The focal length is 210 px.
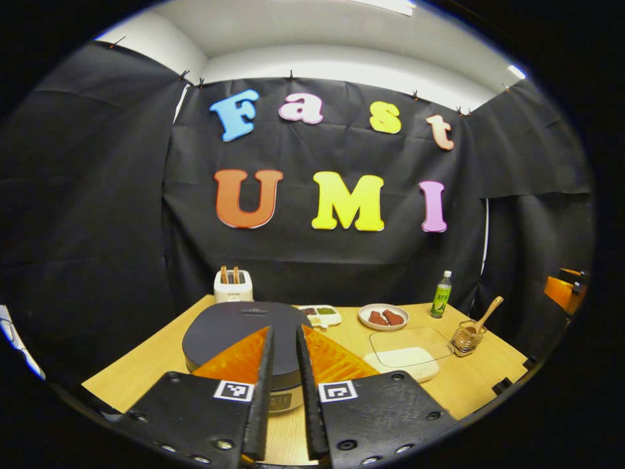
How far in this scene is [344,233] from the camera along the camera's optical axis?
973 millimetres

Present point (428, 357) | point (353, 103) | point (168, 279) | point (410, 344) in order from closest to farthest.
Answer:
point (428, 357) < point (410, 344) < point (168, 279) < point (353, 103)

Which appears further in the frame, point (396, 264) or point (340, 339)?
point (396, 264)

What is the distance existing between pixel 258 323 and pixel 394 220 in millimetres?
874

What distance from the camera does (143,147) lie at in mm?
614

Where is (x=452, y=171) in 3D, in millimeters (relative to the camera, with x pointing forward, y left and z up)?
(935, -810, 404)

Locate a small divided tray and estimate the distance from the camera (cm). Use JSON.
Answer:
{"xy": [320, 314], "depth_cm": 72.1}

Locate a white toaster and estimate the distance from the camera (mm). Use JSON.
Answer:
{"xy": [233, 286], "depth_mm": 566}

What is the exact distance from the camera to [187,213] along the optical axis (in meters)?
0.832

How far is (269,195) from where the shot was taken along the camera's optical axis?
92.1 cm

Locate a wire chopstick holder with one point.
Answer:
[465, 339]

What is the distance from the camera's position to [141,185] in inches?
25.74

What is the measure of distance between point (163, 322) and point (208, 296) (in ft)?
1.121

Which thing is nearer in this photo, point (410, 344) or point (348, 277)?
point (410, 344)

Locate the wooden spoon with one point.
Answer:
(488, 311)

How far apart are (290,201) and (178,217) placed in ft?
1.757

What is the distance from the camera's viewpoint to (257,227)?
35.89 inches

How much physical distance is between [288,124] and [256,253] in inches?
29.15

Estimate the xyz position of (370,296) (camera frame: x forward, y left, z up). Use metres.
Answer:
(0.996, -0.304, -0.355)

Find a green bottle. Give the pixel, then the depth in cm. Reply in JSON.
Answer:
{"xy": [441, 294], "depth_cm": 66.6}

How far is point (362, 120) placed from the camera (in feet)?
3.040

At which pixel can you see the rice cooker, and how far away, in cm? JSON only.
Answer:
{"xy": [242, 326], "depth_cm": 29.1}

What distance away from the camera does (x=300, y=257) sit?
0.946m
